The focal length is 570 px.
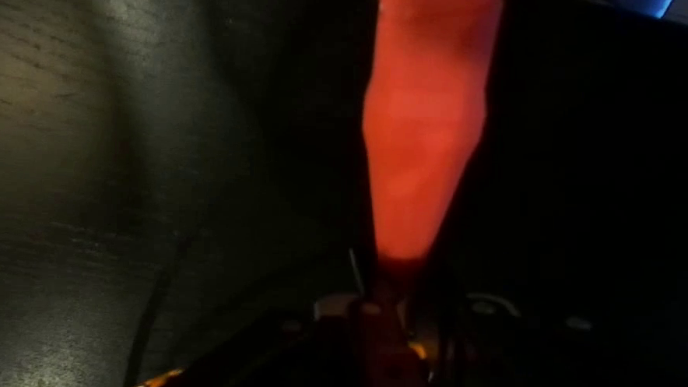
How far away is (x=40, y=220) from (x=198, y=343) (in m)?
0.10

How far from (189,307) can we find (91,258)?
0.05 m

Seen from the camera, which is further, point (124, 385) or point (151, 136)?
point (124, 385)

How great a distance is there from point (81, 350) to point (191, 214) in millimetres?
94

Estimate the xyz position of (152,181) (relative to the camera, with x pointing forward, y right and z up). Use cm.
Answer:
(25.5, -8.7, 0.5)

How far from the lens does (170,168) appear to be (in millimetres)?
254

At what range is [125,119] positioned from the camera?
246 millimetres

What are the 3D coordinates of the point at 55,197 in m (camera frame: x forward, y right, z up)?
(0.253, -0.133, -0.002)

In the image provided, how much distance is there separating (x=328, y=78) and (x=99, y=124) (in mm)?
103

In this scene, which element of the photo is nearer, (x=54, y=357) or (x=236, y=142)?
(x=236, y=142)

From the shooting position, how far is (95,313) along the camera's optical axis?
271 mm

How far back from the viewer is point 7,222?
10.04 inches

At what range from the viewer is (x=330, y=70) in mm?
247

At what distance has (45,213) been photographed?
0.26m

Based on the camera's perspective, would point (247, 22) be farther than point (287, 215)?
No

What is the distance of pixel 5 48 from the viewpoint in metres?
0.23

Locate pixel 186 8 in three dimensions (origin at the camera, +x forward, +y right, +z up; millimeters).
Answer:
(236, -66, 77)

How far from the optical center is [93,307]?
27.0 centimetres

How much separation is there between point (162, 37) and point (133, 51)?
1.4cm

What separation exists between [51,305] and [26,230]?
40 mm

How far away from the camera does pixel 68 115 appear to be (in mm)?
244
